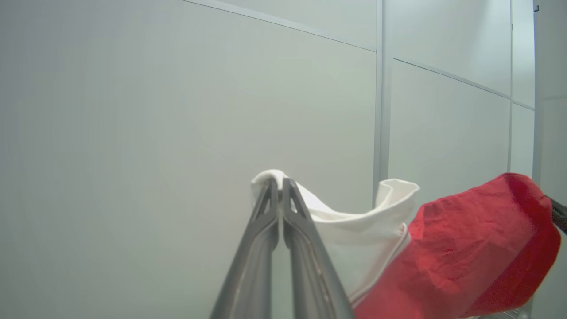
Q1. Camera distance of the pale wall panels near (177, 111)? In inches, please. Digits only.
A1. 17.3

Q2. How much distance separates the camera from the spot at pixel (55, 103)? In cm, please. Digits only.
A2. 36.8

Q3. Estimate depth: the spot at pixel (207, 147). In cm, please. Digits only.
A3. 46.9

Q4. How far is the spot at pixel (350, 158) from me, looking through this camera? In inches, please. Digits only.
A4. 23.1

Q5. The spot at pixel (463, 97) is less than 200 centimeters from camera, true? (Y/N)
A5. Y.

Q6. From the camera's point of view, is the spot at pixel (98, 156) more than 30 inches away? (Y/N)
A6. N.

